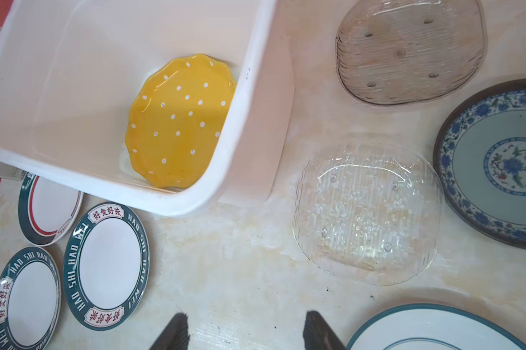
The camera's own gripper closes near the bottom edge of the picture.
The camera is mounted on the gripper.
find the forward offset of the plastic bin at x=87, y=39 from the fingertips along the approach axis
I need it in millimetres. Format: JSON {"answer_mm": 341}
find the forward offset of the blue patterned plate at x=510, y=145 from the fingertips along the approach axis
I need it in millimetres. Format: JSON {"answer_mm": 173}
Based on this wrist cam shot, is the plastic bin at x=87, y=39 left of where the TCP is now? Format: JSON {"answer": true}
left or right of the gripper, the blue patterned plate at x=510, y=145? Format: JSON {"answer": "right"}
